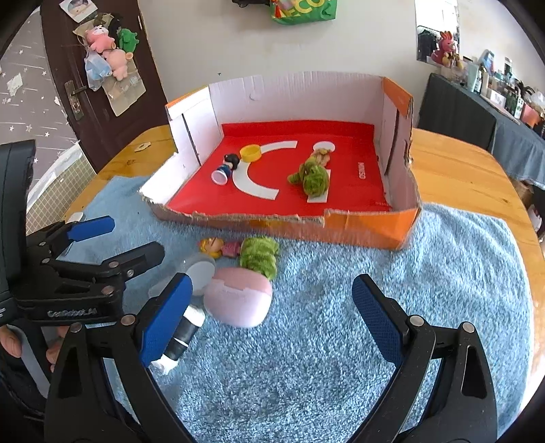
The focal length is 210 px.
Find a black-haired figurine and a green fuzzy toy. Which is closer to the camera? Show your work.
Black-haired figurine: at (220, 176), depth ≈ 25.2 cm
Green fuzzy toy: at (258, 251), depth ≈ 16.1 cm
Comparison: 16.1 < 25.2
Closer to the camera: green fuzzy toy
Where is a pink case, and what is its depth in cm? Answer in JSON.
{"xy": [239, 294], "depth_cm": 14.1}
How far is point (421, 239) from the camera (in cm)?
16.2
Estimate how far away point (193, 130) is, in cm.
28.1
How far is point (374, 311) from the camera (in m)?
0.08
